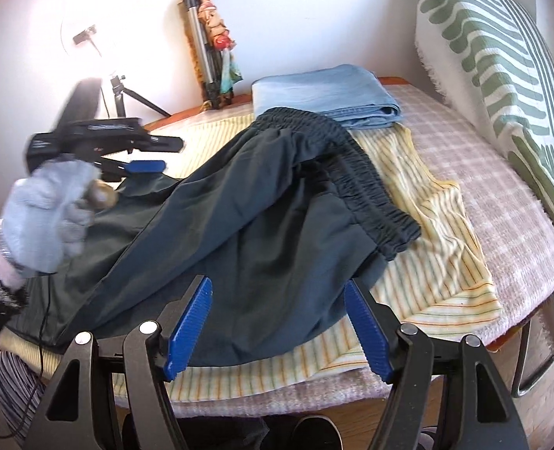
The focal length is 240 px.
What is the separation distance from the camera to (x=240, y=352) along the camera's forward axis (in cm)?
18.0

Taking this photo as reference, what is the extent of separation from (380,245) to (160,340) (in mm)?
204

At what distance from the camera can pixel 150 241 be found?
0.267 meters

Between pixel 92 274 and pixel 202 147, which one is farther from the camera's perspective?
pixel 202 147

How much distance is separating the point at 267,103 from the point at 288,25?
27.7 cm

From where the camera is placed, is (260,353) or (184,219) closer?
(260,353)

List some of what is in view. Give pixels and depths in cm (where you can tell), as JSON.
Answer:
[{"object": "bed", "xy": [509, 214]}, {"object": "folded blue cloth", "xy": [326, 90], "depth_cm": 40.4}, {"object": "pants", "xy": [244, 222], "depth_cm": 27.3}]

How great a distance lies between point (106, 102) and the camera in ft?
1.563

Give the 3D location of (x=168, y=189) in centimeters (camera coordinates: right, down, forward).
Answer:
(-15.6, -5.1, 31.8)

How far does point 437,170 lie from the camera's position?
0.296 m

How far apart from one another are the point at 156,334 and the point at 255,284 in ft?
0.535

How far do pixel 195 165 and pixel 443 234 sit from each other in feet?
1.251

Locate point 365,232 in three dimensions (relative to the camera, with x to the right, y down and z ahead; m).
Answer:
(0.087, 0.007, 0.226)

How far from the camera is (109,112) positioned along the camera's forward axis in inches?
19.69

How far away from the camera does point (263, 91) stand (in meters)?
0.417

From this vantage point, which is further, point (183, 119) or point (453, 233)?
point (183, 119)

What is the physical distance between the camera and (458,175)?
0.922 ft

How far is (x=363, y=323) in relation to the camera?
3.33 inches
